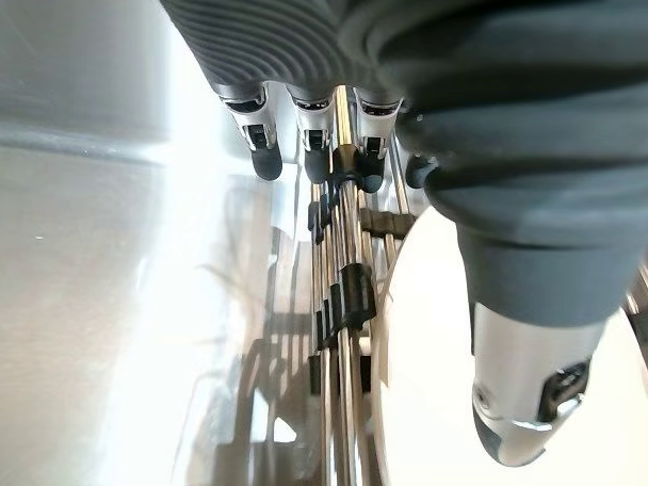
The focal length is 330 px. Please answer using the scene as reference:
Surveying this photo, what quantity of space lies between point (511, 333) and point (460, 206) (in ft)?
0.10

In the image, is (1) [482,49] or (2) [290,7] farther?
(2) [290,7]

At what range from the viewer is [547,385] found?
70 mm

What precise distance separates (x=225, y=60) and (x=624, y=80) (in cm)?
8.3

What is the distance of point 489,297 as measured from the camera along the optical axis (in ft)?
0.22

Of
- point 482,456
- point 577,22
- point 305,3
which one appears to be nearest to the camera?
point 577,22

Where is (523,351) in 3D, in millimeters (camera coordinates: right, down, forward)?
(42, 23, 68)

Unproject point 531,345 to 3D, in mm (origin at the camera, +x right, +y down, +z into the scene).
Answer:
(43, 21, 66)

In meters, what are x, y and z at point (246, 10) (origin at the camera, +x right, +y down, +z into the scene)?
(-0.015, -0.047, 0.071)

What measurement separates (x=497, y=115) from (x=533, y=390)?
59 millimetres

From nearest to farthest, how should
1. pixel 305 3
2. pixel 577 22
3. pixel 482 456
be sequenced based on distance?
pixel 577 22 → pixel 305 3 → pixel 482 456

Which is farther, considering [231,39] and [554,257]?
[231,39]

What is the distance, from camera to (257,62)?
3.43 inches

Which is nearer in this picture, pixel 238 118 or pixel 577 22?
pixel 577 22

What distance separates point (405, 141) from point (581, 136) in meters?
0.03

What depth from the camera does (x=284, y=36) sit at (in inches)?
2.98

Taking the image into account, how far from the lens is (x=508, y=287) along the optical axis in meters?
0.06

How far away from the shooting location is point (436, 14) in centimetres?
4.8

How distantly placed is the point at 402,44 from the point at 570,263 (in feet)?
0.15

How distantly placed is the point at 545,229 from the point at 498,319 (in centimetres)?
2.3

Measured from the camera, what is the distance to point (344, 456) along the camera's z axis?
126 millimetres

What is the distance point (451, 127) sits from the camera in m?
0.06

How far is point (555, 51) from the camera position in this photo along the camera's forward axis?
0.142 feet
